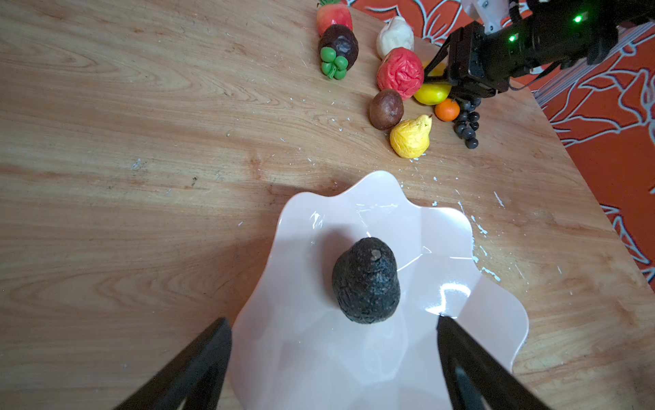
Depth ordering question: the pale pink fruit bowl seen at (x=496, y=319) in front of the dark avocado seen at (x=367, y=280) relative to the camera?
No.
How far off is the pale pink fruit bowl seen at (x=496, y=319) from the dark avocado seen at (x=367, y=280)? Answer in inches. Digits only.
6.0
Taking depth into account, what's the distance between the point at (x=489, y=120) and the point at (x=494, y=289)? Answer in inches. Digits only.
16.9
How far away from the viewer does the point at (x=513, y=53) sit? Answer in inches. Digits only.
11.4
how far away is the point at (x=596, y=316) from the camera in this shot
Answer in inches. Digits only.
14.3
